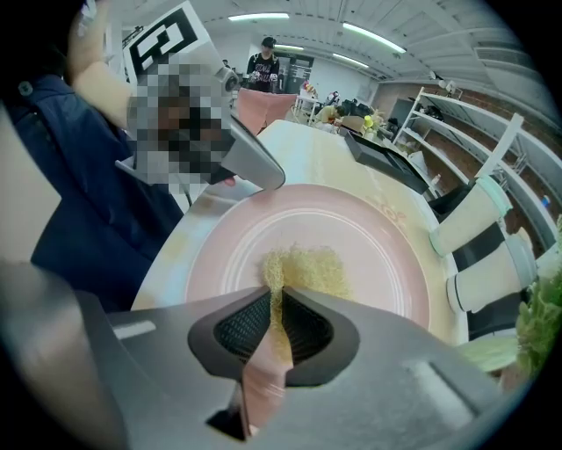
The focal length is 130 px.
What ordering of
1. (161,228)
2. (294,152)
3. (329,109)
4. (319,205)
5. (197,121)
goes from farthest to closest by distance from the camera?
(329,109) → (294,152) → (161,228) → (319,205) → (197,121)

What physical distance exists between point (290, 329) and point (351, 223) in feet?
0.484

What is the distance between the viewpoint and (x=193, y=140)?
7.0cm

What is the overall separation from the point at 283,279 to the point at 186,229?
0.123m

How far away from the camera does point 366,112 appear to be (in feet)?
9.344

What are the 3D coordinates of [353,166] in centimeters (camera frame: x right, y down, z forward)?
(20.0, -14.5, 31.0)

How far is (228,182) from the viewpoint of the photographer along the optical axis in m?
0.159

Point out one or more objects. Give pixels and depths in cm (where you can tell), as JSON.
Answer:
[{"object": "sponge", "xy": [309, 266]}, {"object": "pink plate", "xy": [373, 230], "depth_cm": 16.1}]

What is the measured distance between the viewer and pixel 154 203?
18.1 centimetres

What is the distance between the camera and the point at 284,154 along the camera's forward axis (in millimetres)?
282

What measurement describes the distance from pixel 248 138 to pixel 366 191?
263 mm

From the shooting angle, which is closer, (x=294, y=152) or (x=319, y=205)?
(x=319, y=205)

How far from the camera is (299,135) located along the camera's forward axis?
1.245 ft

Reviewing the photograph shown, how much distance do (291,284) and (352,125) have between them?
1266 millimetres

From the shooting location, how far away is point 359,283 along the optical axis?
0.127 metres

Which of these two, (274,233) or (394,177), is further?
(394,177)

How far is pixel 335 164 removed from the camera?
293 millimetres

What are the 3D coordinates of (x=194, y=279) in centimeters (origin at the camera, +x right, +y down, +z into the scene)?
(-6.1, 4.3, 8.4)
